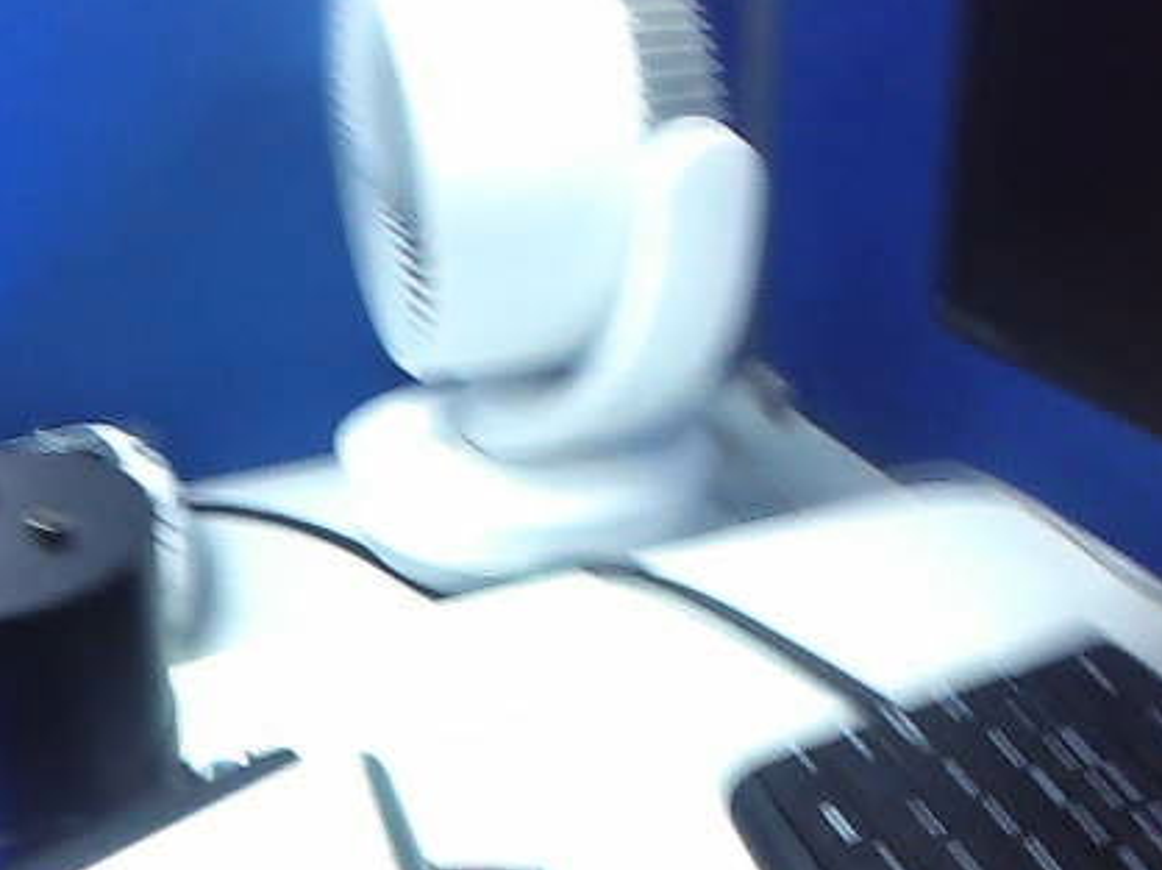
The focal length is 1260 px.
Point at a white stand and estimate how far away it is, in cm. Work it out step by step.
Position in the image: (443, 504)
Edge pixels: (344, 467), (704, 516)
Span in the image = √((704 − 344)² + (516 − 467)²) = 363 px
Actual span ≈ 20.2 cm
Depth = focal length × actual span / span in the image = 1260 × 20.2 / 363 = 70.1 cm
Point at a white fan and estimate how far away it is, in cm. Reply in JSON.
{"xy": [554, 198], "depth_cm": 55.3}
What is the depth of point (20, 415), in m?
0.761
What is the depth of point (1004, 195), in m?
0.400
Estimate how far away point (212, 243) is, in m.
0.742
